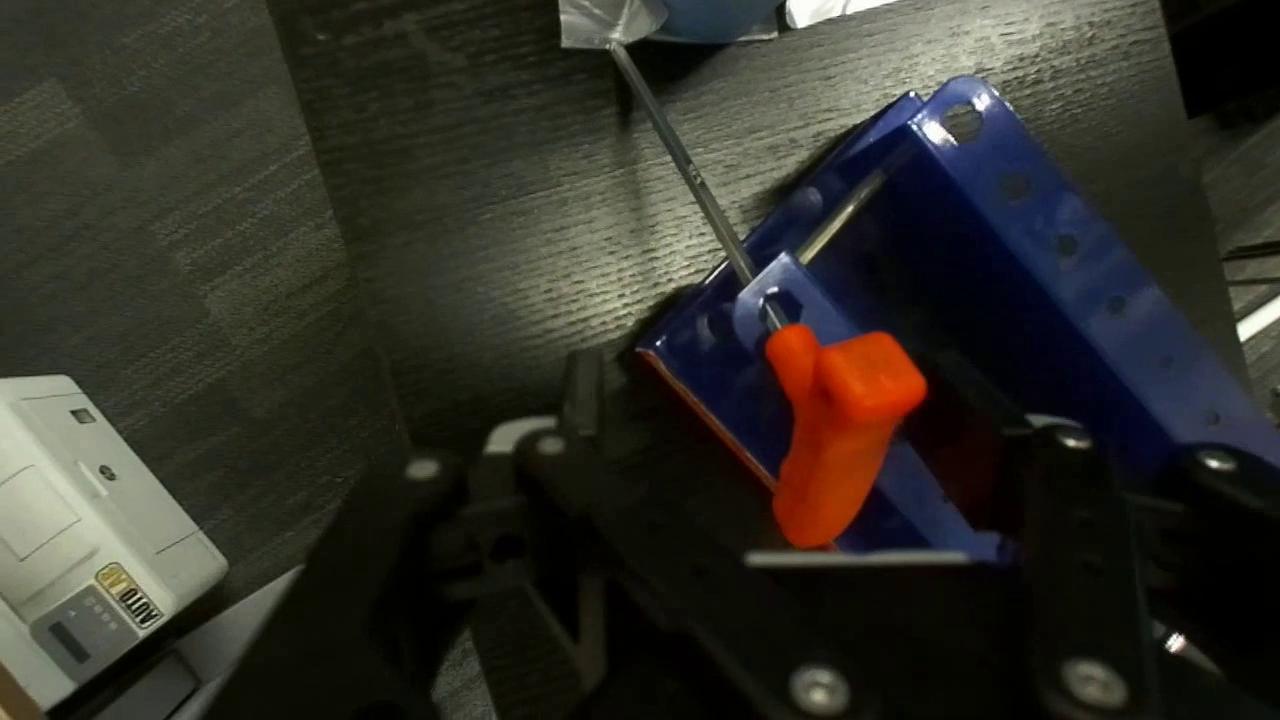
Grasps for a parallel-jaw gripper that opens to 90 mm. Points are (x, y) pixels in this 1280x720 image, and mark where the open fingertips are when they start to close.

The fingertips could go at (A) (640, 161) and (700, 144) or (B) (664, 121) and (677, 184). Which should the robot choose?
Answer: A

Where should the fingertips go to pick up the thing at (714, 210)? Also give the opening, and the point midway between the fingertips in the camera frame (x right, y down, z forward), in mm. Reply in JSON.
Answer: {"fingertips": [[630, 163], [709, 140]], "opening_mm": 28, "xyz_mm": [8, -66, 242]}

